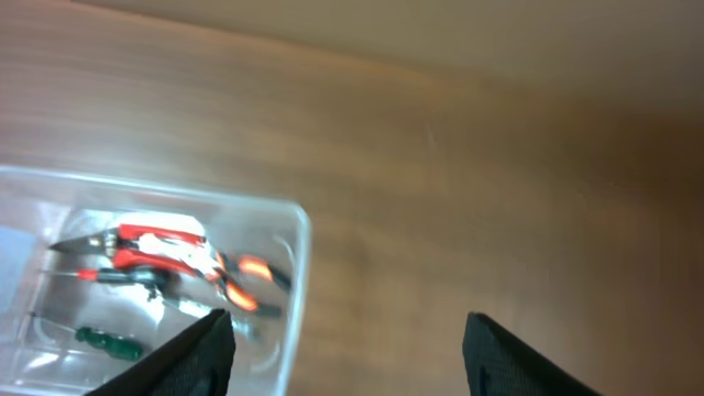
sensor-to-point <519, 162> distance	46 cm.
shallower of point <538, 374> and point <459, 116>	Point <538, 374>.
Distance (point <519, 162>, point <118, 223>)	50 cm.
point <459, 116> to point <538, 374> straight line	45 cm.
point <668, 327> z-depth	41 cm.
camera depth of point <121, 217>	42 cm.
